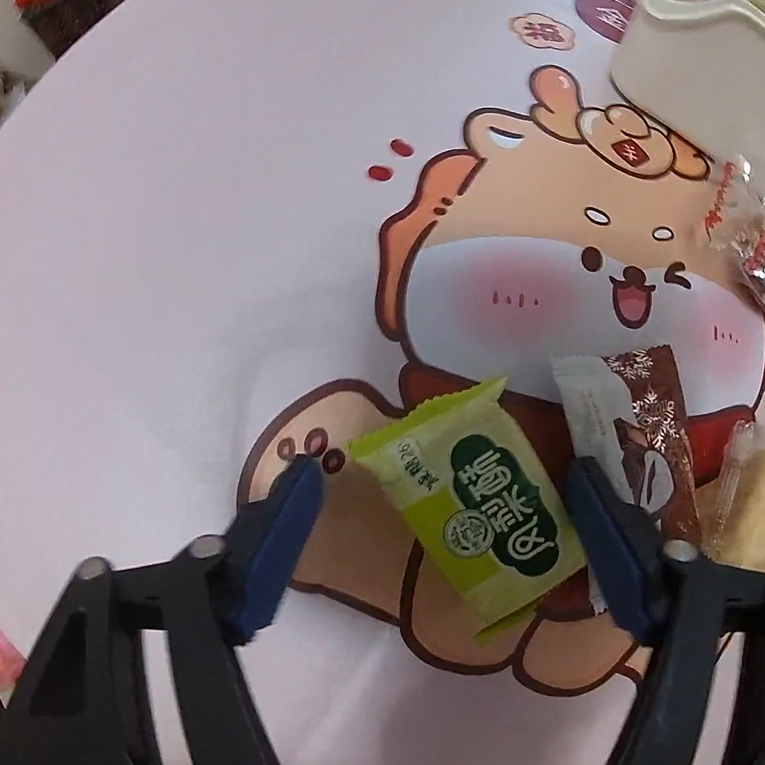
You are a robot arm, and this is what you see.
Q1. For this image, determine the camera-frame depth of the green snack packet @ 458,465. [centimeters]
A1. Measured from the camera, the green snack packet @ 458,465 is 11.1 cm away.

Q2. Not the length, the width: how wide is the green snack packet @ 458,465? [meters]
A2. Side to side, the width of the green snack packet @ 458,465 is about 0.039 m.

